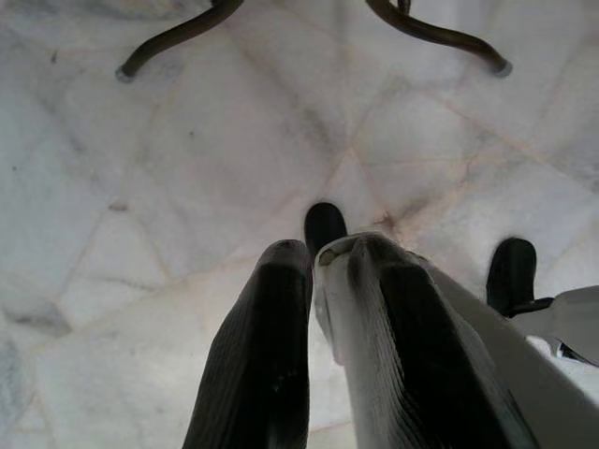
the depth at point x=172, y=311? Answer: around 65.8 cm
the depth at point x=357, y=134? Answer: around 63.9 cm
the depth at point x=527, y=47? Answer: around 63.4 cm
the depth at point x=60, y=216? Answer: around 66.1 cm
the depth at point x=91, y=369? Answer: around 66.8 cm
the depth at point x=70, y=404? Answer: around 67.2 cm
